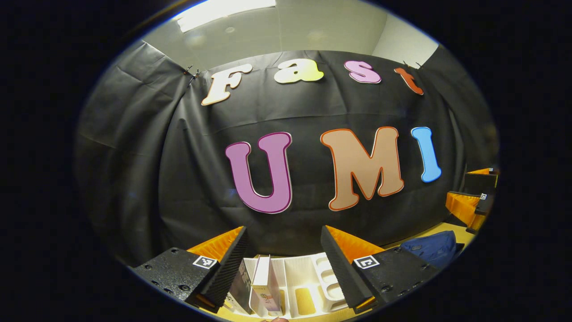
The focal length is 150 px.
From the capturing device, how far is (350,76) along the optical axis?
1.758ft

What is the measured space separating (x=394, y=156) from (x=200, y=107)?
992 millimetres

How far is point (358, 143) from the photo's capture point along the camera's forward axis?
46.2 centimetres

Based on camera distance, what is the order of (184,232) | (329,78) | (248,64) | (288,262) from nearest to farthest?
(288,262)
(184,232)
(329,78)
(248,64)

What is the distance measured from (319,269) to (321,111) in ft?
2.038

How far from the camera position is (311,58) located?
64.6cm

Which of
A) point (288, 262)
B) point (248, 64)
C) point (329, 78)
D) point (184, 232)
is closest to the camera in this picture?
point (288, 262)

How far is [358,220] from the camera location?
1.527 ft

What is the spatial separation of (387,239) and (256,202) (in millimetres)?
628

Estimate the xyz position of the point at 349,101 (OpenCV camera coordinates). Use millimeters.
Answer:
(270, -299, 511)

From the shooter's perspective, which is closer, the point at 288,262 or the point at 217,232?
the point at 288,262

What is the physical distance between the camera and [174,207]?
1.472 feet

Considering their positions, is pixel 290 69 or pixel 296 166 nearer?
pixel 296 166

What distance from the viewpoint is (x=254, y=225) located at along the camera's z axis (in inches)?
20.78

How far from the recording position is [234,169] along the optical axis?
55.4 cm

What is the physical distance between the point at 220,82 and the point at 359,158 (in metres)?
0.902

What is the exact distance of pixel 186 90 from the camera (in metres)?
0.663

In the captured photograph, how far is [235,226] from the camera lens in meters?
0.540

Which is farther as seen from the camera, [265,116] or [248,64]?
[248,64]

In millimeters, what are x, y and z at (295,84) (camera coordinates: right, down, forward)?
(50, -438, 599)

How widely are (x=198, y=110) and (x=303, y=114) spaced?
573 mm

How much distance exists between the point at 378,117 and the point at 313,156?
0.336 meters

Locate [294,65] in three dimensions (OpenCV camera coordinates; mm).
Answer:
(52, -646, 653)
